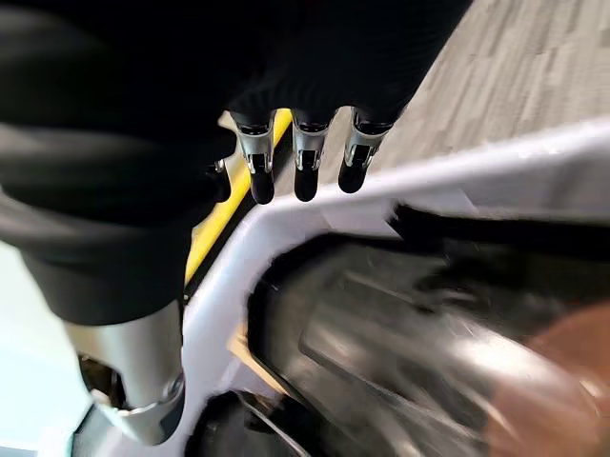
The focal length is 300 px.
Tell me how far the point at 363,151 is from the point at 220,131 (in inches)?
3.85

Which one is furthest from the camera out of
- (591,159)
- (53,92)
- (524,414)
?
(524,414)

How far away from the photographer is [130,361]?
83mm

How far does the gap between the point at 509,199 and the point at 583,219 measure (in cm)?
4.4

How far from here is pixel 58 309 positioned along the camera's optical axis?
0.069 meters

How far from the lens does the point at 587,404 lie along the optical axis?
0.587 feet

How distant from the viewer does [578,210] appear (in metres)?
0.191

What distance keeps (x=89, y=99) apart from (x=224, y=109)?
0.024m

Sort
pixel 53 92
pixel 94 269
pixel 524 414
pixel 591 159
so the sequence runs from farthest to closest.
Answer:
pixel 524 414 → pixel 591 159 → pixel 94 269 → pixel 53 92

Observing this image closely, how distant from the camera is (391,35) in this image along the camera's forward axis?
0.062 m

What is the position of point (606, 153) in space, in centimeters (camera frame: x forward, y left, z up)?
(15.7, -16.7, 4.7)

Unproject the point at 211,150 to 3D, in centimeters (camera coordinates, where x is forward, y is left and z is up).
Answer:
(6.1, 1.6, 1.9)

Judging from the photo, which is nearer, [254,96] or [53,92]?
[53,92]

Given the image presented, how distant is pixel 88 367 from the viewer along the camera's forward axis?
8.4cm

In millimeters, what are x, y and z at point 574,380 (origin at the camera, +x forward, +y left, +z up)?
(188, -179, -87)

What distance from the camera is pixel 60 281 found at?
0.208 ft

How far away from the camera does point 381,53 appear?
0.067m

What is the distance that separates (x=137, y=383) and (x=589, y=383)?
9.87 inches

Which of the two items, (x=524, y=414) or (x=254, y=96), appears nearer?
(x=254, y=96)

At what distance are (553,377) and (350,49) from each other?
0.242 m

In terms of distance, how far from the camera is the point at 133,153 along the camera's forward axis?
5.1 cm

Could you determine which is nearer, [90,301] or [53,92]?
[53,92]

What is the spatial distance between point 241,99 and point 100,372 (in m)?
0.084
